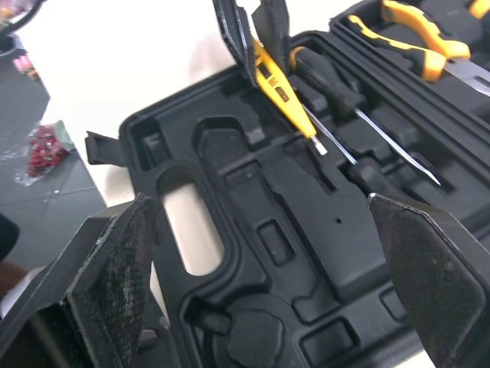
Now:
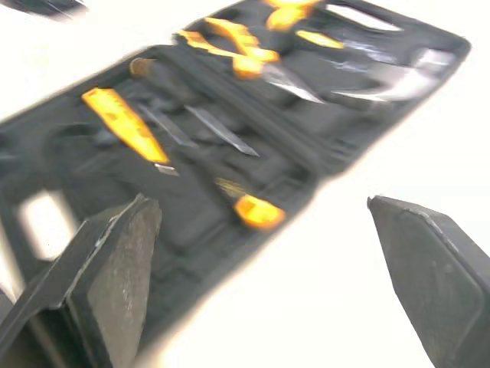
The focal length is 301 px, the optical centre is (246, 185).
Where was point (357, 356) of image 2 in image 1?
out of view
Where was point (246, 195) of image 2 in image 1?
hidden
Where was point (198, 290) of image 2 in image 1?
[372, 366]
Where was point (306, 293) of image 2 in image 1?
out of view
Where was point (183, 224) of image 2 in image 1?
[353, 267]
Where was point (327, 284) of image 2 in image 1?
out of view
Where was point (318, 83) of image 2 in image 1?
out of view
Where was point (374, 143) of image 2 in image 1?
out of view
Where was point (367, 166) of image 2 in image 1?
out of view
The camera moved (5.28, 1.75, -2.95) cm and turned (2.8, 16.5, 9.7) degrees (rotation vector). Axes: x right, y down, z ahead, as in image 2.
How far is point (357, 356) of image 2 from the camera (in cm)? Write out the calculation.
Same point in image 1: out of view, so can't triangulate
Estimated depth ~ 13.3 cm
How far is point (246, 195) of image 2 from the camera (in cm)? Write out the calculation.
Same point in image 1: hidden, so can't triangulate
Estimated depth ~ 18.7 cm
